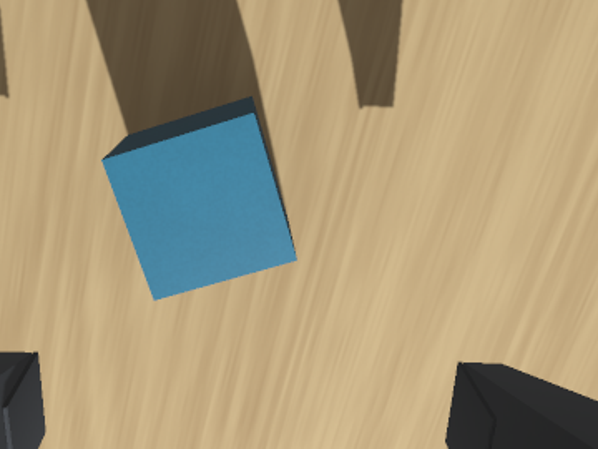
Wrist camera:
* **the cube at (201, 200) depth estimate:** 13 centimetres
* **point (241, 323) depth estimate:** 17 centimetres
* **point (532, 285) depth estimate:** 17 centimetres
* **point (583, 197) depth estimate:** 17 centimetres
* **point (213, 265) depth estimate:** 13 centimetres
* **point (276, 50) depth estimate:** 15 centimetres
